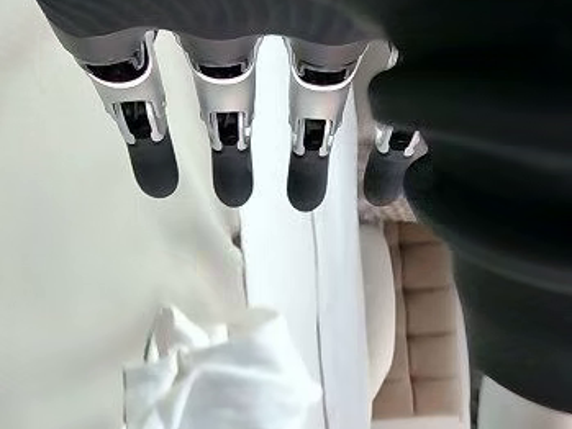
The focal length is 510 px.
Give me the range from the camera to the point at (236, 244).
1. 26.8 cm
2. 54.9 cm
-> 2. 54.9 cm
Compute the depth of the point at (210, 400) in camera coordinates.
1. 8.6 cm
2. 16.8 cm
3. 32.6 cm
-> 3. 32.6 cm
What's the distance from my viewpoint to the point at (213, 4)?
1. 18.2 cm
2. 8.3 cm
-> 2. 8.3 cm
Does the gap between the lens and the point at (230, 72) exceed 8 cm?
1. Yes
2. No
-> 1. Yes
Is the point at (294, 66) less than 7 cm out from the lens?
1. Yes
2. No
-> 2. No
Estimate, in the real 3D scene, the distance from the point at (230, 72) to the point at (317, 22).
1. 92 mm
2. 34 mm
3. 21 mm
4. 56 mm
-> 4. 56 mm
